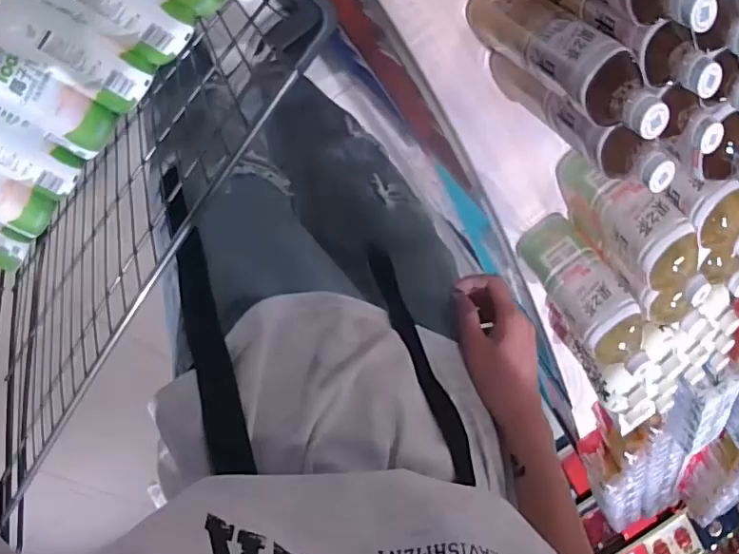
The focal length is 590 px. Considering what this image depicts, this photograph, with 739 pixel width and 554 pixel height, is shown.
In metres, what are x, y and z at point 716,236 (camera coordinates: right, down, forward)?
(0.395, -0.052, 0.575)

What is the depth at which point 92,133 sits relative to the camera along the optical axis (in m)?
0.657

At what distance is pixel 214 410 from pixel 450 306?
0.908ft

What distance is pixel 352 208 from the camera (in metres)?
0.739

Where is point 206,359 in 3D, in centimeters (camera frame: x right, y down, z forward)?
(-12.7, 6.5, 44.5)

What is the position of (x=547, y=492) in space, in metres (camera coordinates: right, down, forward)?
(0.163, 0.181, 0.473)

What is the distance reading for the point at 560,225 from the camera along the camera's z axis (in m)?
0.734

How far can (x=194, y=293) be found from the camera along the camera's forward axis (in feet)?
1.602

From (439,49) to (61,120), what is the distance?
45.3 centimetres

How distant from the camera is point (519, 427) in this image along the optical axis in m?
0.499

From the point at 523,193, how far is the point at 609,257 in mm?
133

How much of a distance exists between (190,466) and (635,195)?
0.521m

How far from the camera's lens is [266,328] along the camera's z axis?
0.453 meters

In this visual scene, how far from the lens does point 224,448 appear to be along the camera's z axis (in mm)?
399

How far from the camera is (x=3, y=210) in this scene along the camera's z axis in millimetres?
691

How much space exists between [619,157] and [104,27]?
536 mm

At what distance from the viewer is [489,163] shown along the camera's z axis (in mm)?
624

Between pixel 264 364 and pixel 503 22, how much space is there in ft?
1.103
